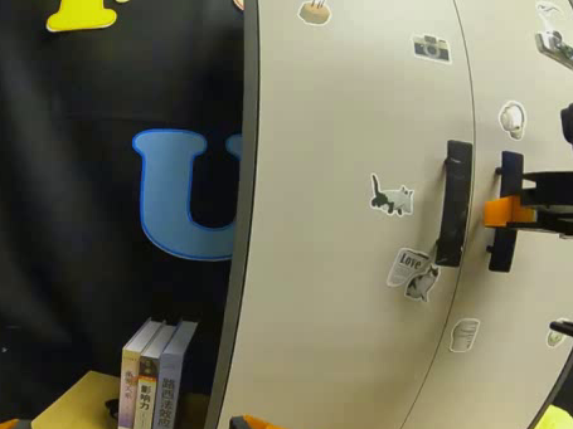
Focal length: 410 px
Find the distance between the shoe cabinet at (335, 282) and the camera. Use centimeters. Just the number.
45.9
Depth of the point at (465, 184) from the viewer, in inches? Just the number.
16.2
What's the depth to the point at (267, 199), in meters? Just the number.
0.445
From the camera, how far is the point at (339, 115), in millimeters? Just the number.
441
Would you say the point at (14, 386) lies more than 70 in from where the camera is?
no
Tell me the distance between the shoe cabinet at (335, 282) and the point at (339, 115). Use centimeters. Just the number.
21.0
